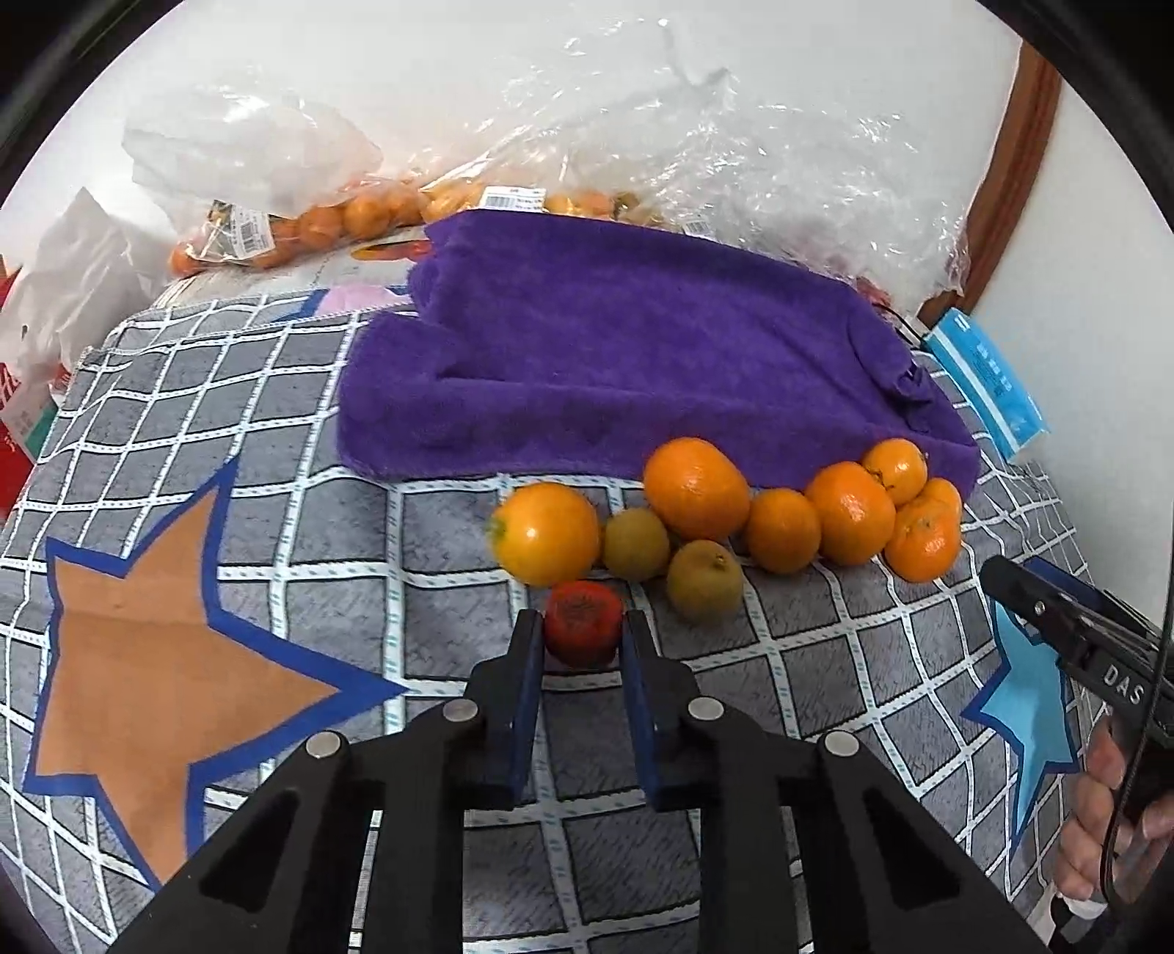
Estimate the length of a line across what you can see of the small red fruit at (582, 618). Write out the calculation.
Actual size ≈ 2.5 cm
Opposite edges: (577, 669), (587, 581)
Size in pixels = √((587 - 577)² + (669 - 581)²) = 89 px
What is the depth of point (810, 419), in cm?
17.3
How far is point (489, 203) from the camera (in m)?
0.30
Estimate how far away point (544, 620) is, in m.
0.12
